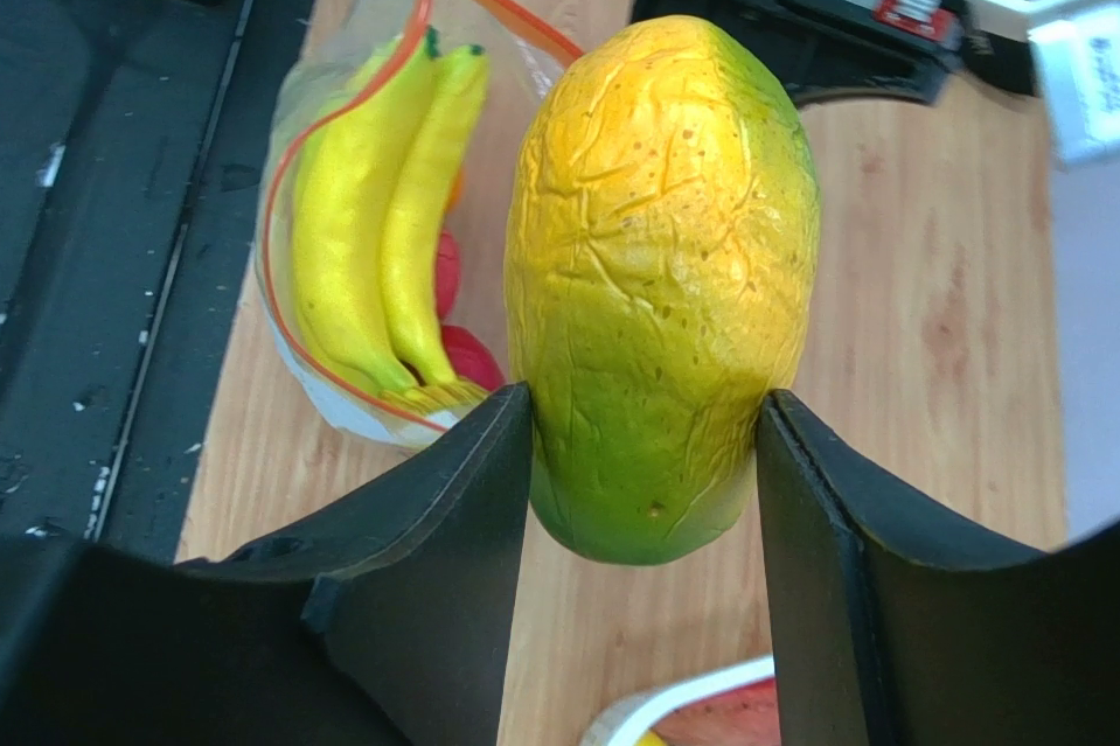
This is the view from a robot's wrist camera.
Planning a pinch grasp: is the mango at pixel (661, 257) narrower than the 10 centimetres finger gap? Yes.
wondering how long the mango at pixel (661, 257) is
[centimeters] 10.7 centimetres.
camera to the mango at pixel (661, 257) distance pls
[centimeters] 12.9 centimetres.
